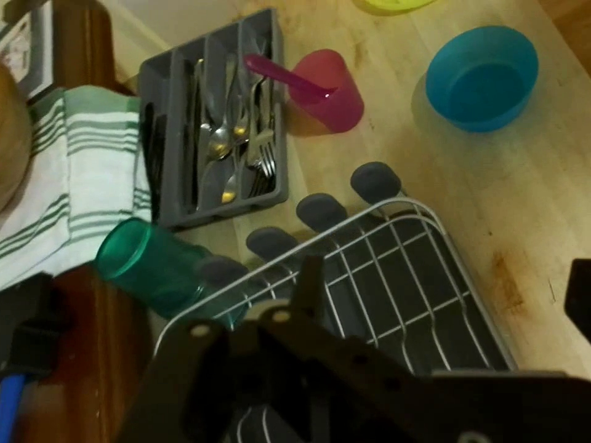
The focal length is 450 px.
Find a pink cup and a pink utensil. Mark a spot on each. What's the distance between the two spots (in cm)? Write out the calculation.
Pink cup: pixel (340, 117), depth ~ 56.0 cm
Pink utensil: pixel (278, 73), depth ~ 52.8 cm
Offset across the image ~ 8.3 cm
Depth offset = 56.0 - 52.8 = 3.2 cm
Straight-line distance = sqrt(offset across the image**2 + depth offset**2) = sqrt(8.3**2 + 3.2**2) = 8.9 cm
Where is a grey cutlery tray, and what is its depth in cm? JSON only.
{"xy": [226, 211], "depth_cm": 58.0}
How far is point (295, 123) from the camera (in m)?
0.631
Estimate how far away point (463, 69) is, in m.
0.542
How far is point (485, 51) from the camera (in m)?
0.526
